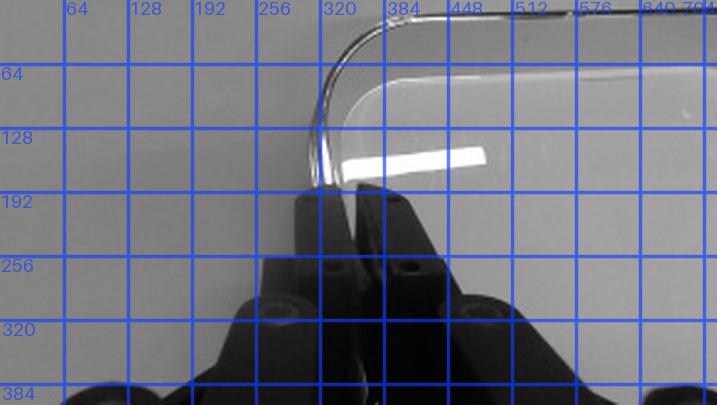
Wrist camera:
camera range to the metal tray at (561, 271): 0.157 metres
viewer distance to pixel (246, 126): 0.148 metres
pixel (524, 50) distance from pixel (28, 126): 0.140 metres
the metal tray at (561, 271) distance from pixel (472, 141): 0.044 metres
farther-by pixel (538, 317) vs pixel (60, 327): 0.026 metres
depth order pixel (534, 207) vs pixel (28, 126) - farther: pixel (534, 207)
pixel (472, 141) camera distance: 0.160 metres
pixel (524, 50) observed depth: 0.158 metres
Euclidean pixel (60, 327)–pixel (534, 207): 0.132 metres
